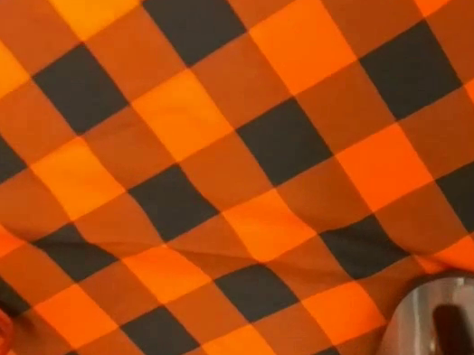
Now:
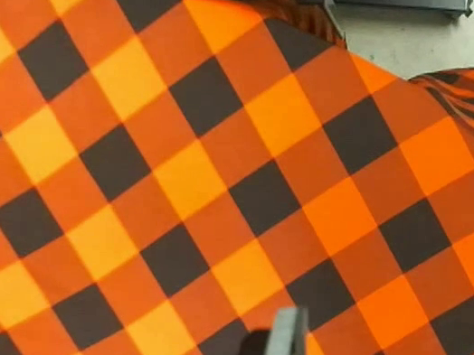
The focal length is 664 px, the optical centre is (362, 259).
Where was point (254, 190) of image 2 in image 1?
out of view
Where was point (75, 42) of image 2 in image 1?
out of view
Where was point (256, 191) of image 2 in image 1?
out of view
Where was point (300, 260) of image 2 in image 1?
out of view
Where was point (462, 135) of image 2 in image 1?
out of view
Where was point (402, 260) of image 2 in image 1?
out of view
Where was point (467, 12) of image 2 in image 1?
out of view
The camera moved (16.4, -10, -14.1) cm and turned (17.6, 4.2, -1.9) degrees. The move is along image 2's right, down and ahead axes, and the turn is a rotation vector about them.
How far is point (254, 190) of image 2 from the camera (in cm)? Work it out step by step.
Match in image 1: out of view, so can't triangulate
Depth ~ 46.9 cm
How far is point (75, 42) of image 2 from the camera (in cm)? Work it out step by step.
Match in image 1: out of view, so can't triangulate
Depth ~ 45.1 cm
